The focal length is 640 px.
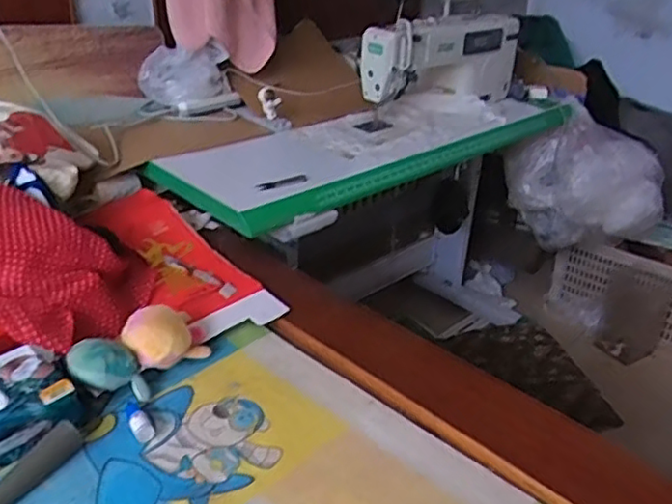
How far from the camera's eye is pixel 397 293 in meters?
2.009

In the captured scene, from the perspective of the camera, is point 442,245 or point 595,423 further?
point 442,245

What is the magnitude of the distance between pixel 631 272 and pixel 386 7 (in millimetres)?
1014

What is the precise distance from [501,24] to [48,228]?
1.112 metres

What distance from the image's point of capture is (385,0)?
5.423 feet

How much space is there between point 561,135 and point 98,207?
1.102 m

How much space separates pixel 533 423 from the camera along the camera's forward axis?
2.447 ft

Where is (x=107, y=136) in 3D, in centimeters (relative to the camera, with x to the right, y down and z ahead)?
(-43.1, -21.8, 122.3)

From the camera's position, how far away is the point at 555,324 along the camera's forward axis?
6.752 feet

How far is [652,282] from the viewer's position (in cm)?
180.2

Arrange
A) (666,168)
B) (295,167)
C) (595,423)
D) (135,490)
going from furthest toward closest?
1. (666,168)
2. (295,167)
3. (595,423)
4. (135,490)

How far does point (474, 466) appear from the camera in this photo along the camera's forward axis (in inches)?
28.21

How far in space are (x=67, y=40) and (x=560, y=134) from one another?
1.137 metres

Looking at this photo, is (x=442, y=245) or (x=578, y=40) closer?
(x=442, y=245)

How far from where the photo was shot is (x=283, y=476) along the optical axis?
70.0 cm

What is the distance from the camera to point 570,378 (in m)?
1.037

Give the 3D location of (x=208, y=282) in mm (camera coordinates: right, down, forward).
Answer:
(-193, 46, 975)

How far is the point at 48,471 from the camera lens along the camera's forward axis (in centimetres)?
68.7

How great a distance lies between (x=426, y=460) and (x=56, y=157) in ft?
2.394

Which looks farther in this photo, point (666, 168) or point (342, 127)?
point (666, 168)

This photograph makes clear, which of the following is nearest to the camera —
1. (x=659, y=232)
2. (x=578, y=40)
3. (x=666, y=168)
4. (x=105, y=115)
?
(x=105, y=115)

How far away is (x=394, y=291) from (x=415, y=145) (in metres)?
0.756

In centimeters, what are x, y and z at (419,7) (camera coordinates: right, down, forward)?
(23.6, -69.0, 180.8)
